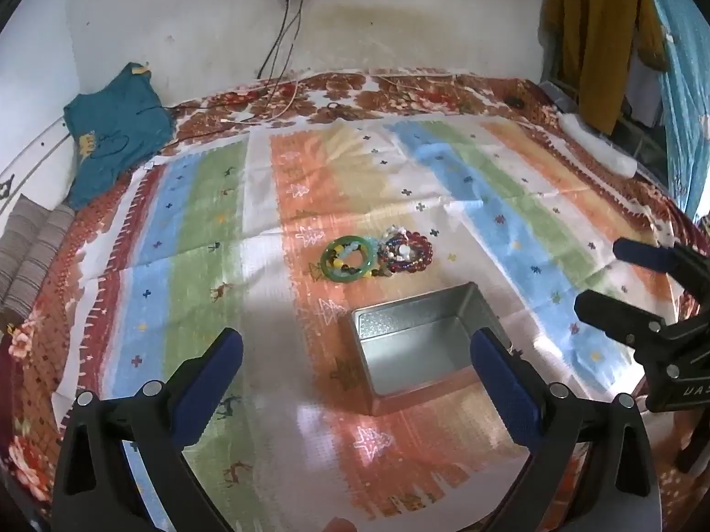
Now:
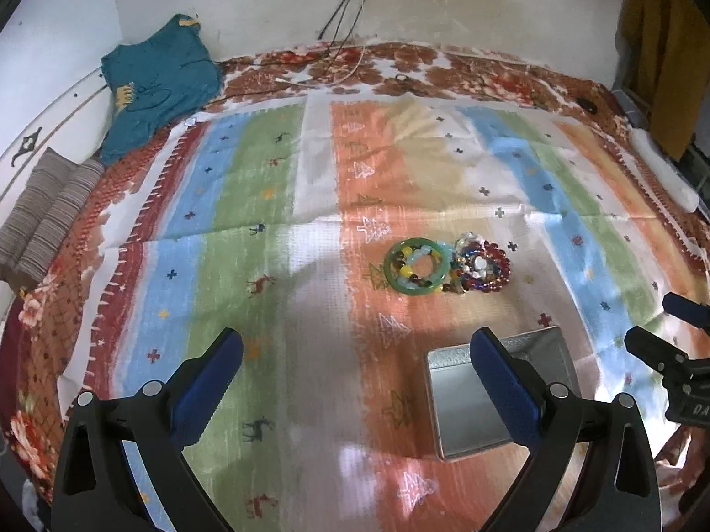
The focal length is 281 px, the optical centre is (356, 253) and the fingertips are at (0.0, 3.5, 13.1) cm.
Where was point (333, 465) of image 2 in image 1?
[294, 427]
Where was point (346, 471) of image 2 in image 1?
[305, 429]
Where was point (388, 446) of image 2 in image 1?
[340, 405]
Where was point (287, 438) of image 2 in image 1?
[253, 410]
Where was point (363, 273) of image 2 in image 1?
[303, 270]
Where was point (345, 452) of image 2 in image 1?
[302, 413]
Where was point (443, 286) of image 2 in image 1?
[372, 271]
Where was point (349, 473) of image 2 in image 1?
[308, 430]
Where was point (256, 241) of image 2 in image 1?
[214, 256]
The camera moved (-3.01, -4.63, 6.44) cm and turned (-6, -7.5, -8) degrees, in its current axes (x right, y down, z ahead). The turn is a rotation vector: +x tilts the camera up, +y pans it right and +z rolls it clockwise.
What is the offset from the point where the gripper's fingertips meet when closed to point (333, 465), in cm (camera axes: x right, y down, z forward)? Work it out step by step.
Same point in image 1: (294, 427)
Lens distortion: too large to triangulate
Depth: about 18.9 cm
Right of the camera: about -1.9 cm
Down from the camera: about 18.1 cm
Offset = (right, down, depth) - fingertips = (-1.9, 18.1, 18.9) - (0.0, 3.5, 13.1) = (-1.9, 14.6, 5.8) cm
Between the fingers? no
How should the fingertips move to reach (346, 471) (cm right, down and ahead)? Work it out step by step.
Same point in image 1: (305, 429)
Lens distortion: too large to triangulate
Depth: about 18.5 cm
Right of the camera: about -0.8 cm
Down from the camera: about 18.5 cm
Offset = (right, down, depth) - fingertips = (-0.8, 18.5, 18.5) - (0.0, 3.5, 13.1) = (-0.8, 15.0, 5.4) cm
Between the fingers? no
